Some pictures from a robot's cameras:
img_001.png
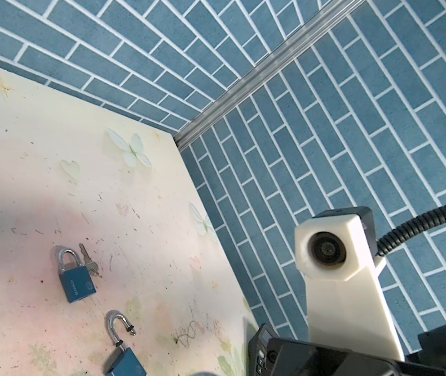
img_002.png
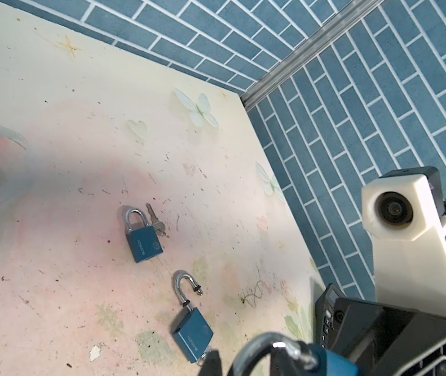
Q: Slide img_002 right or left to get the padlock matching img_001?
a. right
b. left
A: b.
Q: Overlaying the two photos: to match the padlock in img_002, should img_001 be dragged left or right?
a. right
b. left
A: a.
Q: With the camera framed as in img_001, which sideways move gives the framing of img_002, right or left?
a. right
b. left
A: b.
